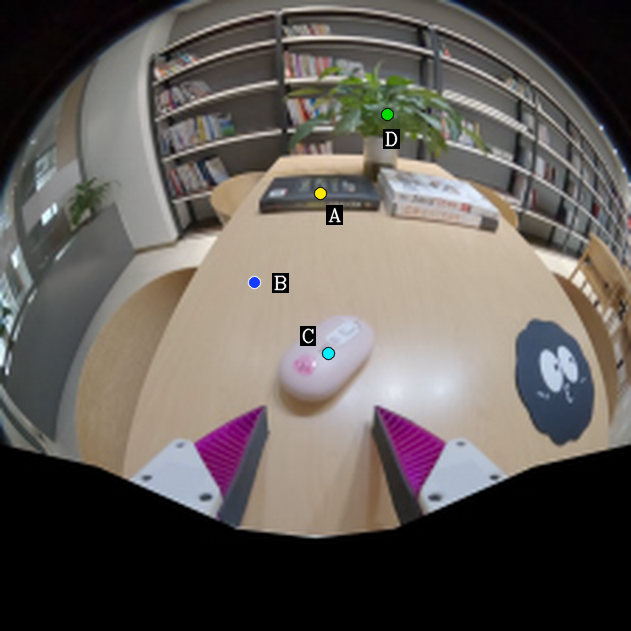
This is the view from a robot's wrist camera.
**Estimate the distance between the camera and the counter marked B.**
32.5 cm

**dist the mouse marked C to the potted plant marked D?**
51.9 cm

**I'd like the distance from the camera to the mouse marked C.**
20.8 cm

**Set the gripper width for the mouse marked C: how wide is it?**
5.6 cm

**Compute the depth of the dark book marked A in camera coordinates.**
46.4 cm

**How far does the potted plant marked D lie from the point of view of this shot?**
37.9 cm

